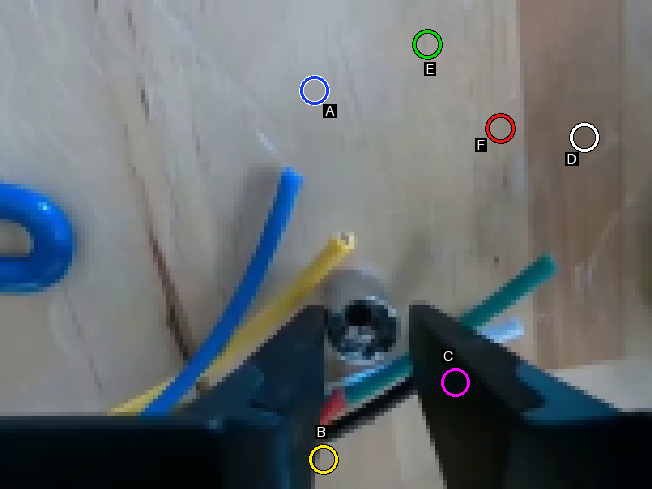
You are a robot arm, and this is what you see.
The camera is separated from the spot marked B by 13.0 cm.
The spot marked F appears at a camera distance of 11.0 cm.
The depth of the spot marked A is 10.7 cm.
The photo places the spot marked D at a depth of 11.1 cm.
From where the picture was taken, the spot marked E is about 10.5 cm away.
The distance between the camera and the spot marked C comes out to 7.6 cm.
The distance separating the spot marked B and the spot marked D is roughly 11.4 cm.
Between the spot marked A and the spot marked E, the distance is 2.9 cm.
